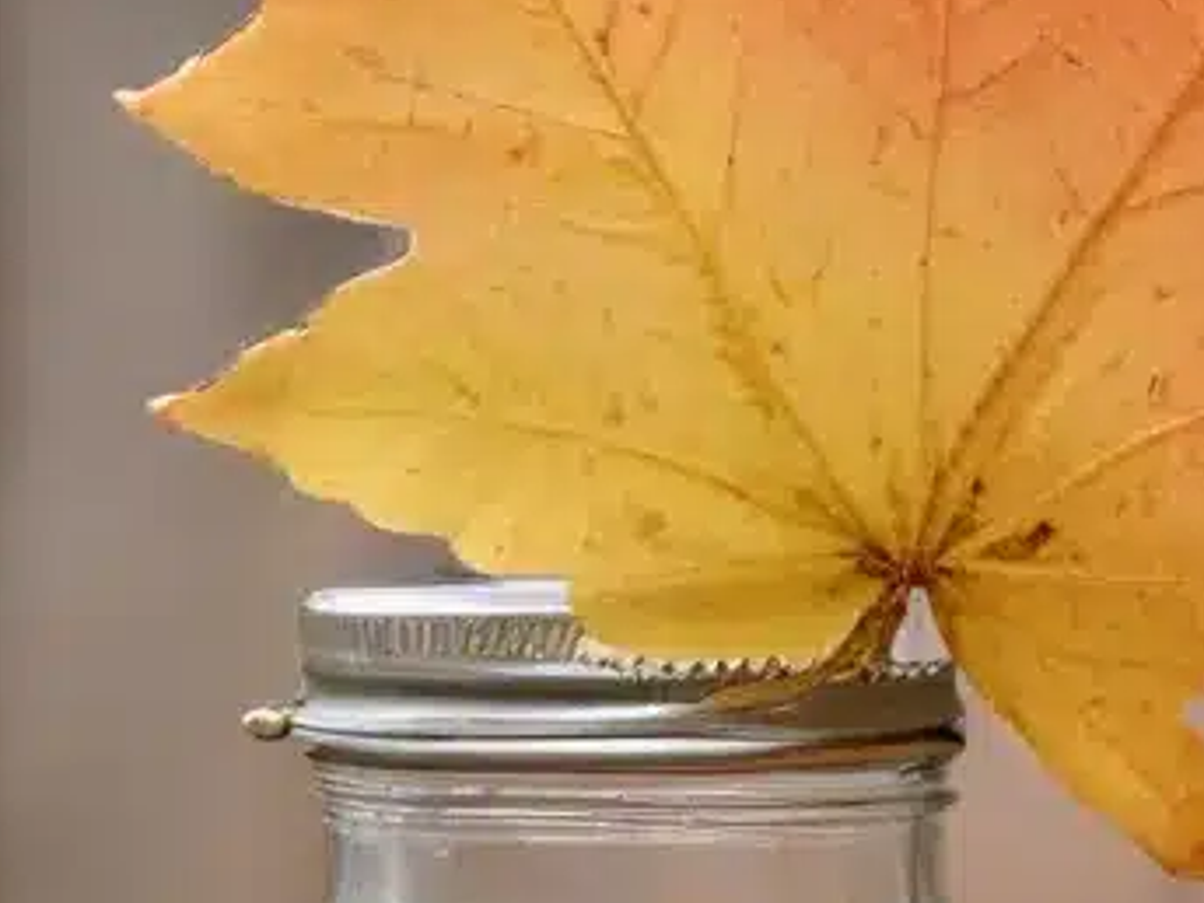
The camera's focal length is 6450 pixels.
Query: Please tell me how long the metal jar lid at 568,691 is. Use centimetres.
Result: The overall length of the metal jar lid at 568,691 works out to 6.6 centimeters.
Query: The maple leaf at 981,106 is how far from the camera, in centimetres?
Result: Measured from the camera, the maple leaf at 981,106 is 57.8 centimeters away.
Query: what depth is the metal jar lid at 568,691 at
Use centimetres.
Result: The metal jar lid at 568,691 lies at roughly 58.8 centimeters from the camera.
